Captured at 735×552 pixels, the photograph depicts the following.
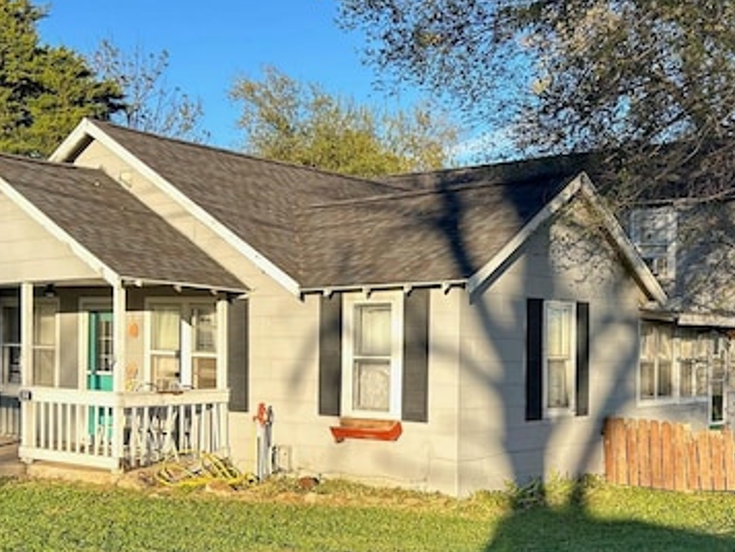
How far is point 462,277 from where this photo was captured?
12163mm

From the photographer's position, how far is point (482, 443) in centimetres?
1264

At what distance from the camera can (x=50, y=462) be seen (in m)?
14.0

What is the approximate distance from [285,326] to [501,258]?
3432 mm

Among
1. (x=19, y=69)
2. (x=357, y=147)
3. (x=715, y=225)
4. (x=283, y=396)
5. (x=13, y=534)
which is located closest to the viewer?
(x=13, y=534)

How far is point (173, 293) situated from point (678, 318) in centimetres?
834

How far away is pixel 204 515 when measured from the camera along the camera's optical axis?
11.2 metres

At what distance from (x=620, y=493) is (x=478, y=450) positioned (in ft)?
8.40

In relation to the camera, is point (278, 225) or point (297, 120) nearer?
point (278, 225)

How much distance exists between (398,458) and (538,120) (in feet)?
16.7

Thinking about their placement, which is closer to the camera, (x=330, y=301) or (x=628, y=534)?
(x=628, y=534)

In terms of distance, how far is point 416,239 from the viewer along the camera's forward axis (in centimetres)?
1398

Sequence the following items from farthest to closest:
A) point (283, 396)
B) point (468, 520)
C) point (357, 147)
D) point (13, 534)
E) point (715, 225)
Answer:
point (357, 147) > point (715, 225) > point (283, 396) > point (468, 520) > point (13, 534)

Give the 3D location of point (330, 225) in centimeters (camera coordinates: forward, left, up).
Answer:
(1597, 58, 79)

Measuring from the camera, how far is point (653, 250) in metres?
18.6

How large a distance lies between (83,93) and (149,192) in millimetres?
11652

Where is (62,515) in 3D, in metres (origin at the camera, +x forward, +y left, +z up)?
(10.95, 3.38, -2.66)

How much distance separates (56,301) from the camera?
16.4 meters

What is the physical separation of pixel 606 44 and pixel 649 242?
7245 mm

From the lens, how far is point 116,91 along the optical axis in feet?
91.8

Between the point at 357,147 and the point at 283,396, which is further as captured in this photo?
the point at 357,147

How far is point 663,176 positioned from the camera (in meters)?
13.9

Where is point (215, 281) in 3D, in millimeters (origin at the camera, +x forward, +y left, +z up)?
(14091, 2138, -84)
